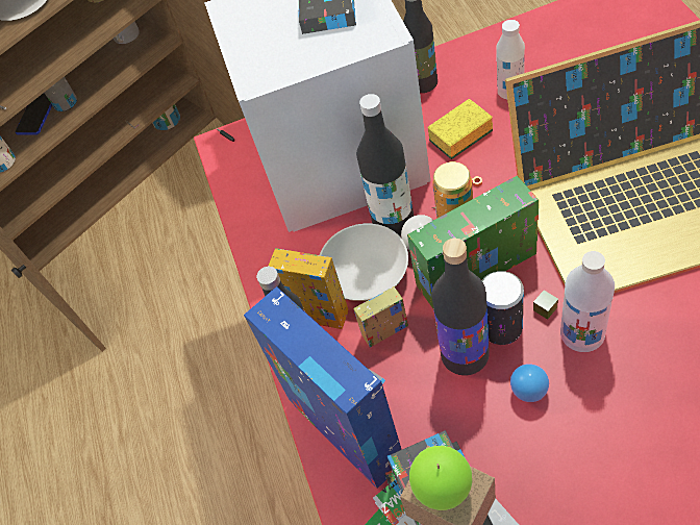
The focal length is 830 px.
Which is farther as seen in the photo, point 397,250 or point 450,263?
point 397,250

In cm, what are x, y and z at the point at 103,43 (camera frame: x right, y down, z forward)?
(-62.8, -55.9, 210.5)

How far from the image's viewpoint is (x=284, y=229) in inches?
59.55

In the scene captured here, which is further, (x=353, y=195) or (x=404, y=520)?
(x=353, y=195)

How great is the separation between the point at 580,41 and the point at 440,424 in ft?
2.799

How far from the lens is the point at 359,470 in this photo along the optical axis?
1231 mm

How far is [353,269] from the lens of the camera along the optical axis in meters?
1.436

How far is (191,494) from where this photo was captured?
1.899 meters

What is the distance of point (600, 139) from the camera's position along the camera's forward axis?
4.671ft

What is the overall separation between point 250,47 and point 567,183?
1.945ft

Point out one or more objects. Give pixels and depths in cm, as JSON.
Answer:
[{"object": "box", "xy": [484, 232], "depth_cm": 126.8}, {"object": "bowl", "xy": [367, 259], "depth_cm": 144.2}, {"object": "bottle", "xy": [509, 55], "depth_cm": 150.6}]

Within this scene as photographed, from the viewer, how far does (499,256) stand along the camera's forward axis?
52.91 inches

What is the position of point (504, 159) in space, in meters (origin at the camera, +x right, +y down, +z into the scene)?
(0.283, -0.188, 1.520)

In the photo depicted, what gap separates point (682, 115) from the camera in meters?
1.426

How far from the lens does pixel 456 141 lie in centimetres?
151.2

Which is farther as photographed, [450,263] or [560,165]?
[560,165]

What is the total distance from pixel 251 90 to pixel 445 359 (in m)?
0.507

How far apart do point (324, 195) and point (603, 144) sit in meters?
0.489
